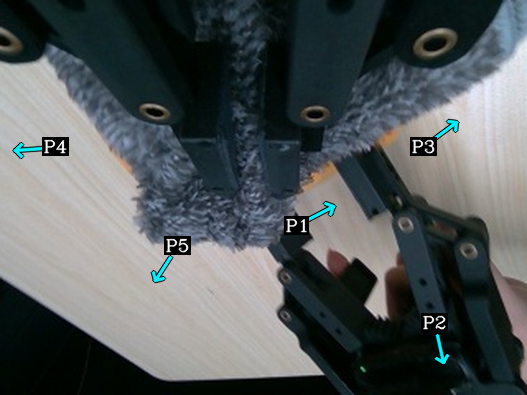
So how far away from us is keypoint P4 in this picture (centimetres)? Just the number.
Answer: 30.1
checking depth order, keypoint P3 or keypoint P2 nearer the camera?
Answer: keypoint P2
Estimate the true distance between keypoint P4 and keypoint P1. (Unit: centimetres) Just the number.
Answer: 25.7
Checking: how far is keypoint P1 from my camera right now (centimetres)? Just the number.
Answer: 27.6
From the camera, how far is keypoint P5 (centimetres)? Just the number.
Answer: 40.2
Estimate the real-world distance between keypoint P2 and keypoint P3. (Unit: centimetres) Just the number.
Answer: 14.2
